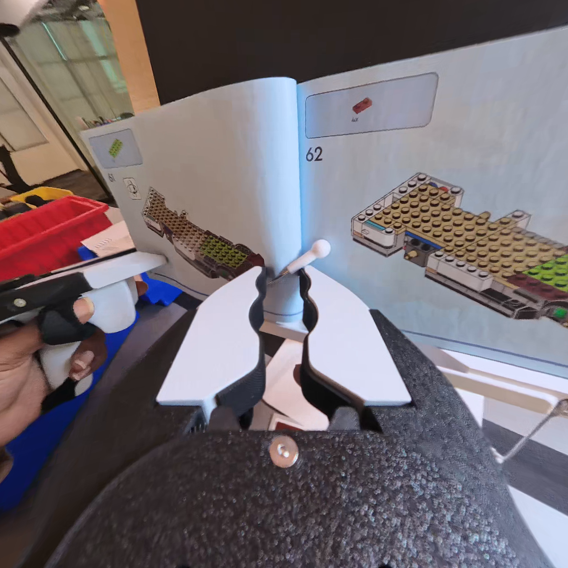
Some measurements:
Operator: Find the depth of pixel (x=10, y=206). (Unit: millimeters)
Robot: From where the picture was taken, pixel (x=10, y=206) is about 658 mm away.
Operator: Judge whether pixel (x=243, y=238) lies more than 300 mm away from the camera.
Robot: No.
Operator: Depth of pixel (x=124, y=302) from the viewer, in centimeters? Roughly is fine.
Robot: In this image, the depth of pixel (x=124, y=302) is roughly 19 cm.
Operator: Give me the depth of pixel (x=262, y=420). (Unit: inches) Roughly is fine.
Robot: The estimated depth of pixel (x=262, y=420) from the camera is 11 in.
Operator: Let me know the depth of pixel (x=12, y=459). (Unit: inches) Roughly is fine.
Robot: From the lens, pixel (x=12, y=459) is about 9 in away.
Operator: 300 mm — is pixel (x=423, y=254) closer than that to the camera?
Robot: Yes.
